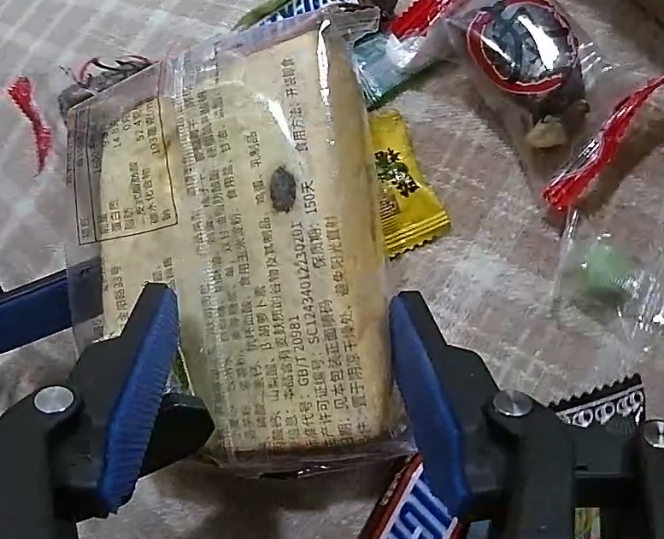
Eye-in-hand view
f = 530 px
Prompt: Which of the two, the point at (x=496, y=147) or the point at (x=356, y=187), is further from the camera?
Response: point at (x=496, y=147)

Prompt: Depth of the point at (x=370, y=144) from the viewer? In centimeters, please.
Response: 12.4

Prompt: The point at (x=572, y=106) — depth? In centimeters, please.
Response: 13.0

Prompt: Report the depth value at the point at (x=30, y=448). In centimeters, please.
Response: 6.5

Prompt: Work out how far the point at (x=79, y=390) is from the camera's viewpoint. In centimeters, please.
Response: 7.9

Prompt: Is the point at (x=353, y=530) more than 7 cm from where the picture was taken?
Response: yes

